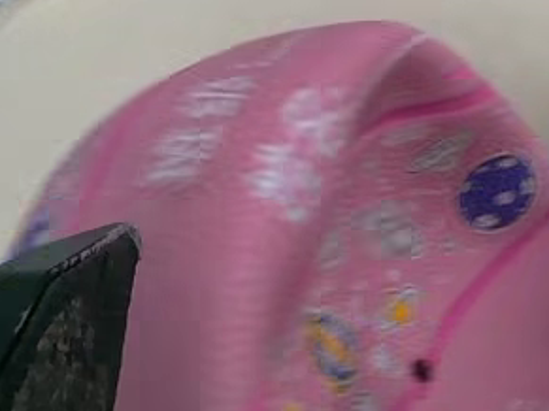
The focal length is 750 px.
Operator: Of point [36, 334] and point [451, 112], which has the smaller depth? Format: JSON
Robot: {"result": "point [36, 334]"}
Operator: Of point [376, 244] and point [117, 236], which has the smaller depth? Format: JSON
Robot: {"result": "point [117, 236]"}
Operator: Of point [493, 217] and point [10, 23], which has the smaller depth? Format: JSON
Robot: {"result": "point [493, 217]"}
